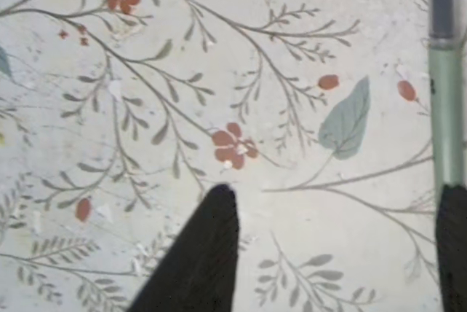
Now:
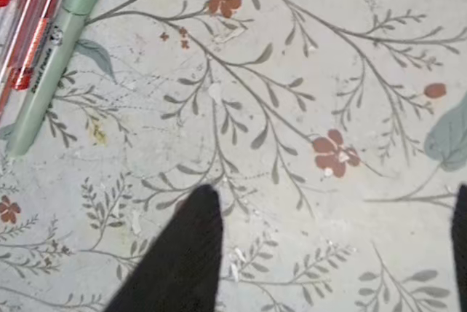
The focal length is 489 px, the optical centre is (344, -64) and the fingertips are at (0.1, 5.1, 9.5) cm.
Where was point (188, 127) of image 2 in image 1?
[88, 124]
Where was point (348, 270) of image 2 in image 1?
[248, 259]
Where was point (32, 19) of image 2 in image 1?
out of view
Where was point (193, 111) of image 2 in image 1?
[93, 109]
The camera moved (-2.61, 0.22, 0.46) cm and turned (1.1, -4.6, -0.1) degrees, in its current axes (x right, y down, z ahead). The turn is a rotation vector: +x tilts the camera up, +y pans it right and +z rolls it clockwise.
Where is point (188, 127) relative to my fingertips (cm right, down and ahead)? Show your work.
Match in image 1: (88, 124)
Lens distortion: small
Without the rotation = (88, 124) rotated by (-1.1, 4.6, 0.1) degrees = (134, 127)
Shift in x = 134 − 188 = -54 px
Pixels from centre = 134 − 344 = -210 px
Depth = (focal length × move right − pixels from centre × move ahead) ÷ shift = (489 × (-2.61) − (-210) × 0.46) ÷ (-54) = (-1276.29 − (-96.6)) ÷ (-54) = -1179.69 ÷ (-54) = 21.8 cm
Right of the camera ≈ -7.0 cm
Down from the camera ≈ 7.9 cm
Offset = (right, down, depth) − fingertips = (-7.0, 7.9, 21.8) − (0.1, 5.1, 9.5) = (-7.1, 2.8, 12.3) cm
If I closed now, would that point be between the fingertips? no
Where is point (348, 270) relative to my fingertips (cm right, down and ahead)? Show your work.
Match in image 1: (248, 259)
Lens distortion: small
Without the rotation = (248, 259) rotated by (-1.1, 4.6, 0.1) degrees = (287, 268)
Shift in x = 287 − 348 = -61 px
Pixels from centre = 287 − 344 = -57 px
Depth = (focal length × move right − pixels from centre × move ahead) ÷ shift = (489 × (-2.61) − (-57) × 0.46) ÷ (-61) = (-1276.29 − (-26.22)) ÷ (-61) = -1250.07 ÷ (-61) = 20.5 cm
Right of the camera ≈ 0.2 cm
Down from the camera ≈ 13.0 cm
Offset = (right, down, depth) − fingertips = (0.2, 13.0, 20.5) − (0.1, 5.1, 9.5) = (0.1, 7.9, 11.0) cm
If I closed now, would that point be between the fingertips? no
